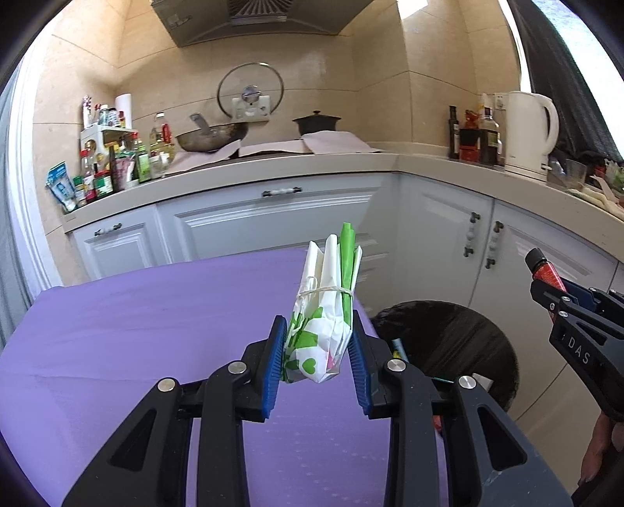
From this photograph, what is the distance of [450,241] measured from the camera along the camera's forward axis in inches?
23.84

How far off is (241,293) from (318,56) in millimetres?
1295

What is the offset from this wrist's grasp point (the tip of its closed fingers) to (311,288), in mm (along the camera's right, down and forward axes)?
(-2, -22, -16)

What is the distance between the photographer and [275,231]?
2.433 feet

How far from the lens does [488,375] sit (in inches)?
11.37

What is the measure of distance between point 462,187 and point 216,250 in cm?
73.3

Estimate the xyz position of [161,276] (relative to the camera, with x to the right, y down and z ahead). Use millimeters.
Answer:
(-296, 27, 391)

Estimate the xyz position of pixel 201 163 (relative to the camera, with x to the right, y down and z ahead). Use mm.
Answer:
(-374, -325, 672)

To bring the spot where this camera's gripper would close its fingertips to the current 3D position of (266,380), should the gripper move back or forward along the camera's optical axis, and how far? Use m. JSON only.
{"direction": "back", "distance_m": 0.057}

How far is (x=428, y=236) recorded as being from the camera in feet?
2.29

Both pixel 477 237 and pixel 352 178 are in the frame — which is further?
pixel 352 178

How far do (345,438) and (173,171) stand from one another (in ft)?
2.59

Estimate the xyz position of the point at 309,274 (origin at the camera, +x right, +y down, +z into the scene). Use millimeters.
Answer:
(-3, 6, 122)

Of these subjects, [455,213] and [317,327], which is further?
[455,213]

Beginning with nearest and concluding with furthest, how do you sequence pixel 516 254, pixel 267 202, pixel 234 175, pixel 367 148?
pixel 516 254, pixel 234 175, pixel 267 202, pixel 367 148

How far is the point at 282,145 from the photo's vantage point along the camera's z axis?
0.70 metres

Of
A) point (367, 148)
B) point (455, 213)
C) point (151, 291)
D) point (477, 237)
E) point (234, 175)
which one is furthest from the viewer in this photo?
point (367, 148)

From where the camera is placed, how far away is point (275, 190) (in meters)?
0.67

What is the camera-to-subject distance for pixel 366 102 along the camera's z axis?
1017 mm

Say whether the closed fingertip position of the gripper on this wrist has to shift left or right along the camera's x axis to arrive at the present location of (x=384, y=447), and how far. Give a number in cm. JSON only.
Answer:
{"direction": "right", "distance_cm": 5.4}

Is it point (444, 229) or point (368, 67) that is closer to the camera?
point (444, 229)

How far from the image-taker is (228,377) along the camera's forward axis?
7.0 centimetres

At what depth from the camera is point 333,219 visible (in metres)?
0.78

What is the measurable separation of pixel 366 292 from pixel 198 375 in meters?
0.82

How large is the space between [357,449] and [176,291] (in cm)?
35.0

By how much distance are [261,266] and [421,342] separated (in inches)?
13.10

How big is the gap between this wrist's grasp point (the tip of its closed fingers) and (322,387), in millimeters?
107
